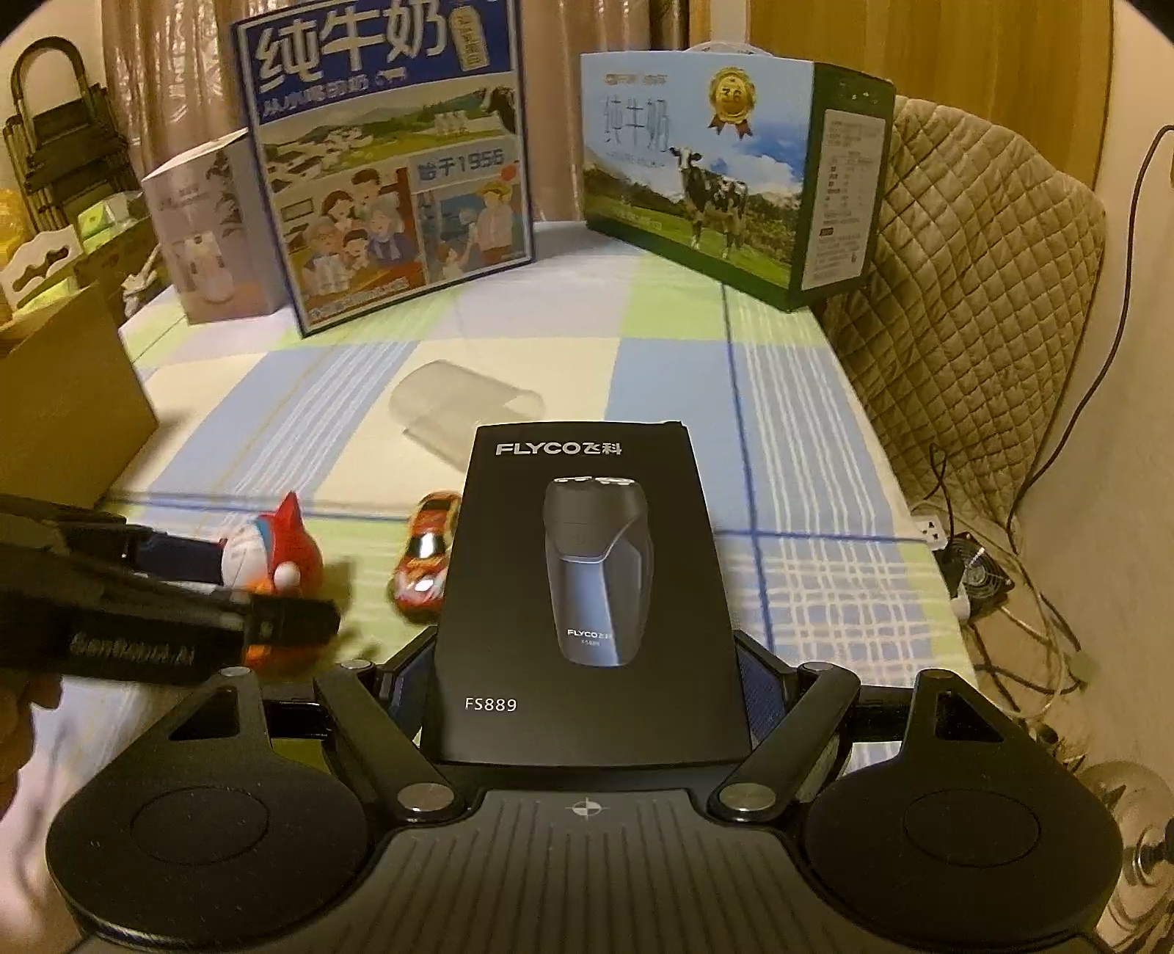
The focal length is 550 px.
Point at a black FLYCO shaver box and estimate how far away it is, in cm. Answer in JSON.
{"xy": [585, 643], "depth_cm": 12.2}
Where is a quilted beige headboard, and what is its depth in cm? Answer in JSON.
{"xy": [955, 346], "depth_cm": 53.4}
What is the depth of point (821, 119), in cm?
28.1
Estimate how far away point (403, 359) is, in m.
0.359
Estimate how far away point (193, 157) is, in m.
0.322
